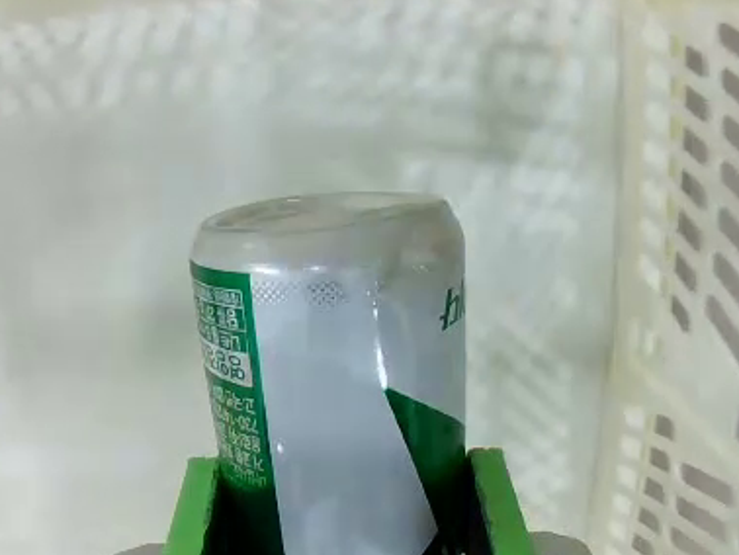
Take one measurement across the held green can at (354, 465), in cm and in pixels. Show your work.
Actual size ≈ 4.6 cm
Opposite edges: (219, 467), (464, 464)
Size in the image = √((464 - 219)² + (467 - 464)²) = 245 px
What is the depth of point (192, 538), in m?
0.116
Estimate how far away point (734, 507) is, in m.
0.160
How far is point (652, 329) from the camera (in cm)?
20.7
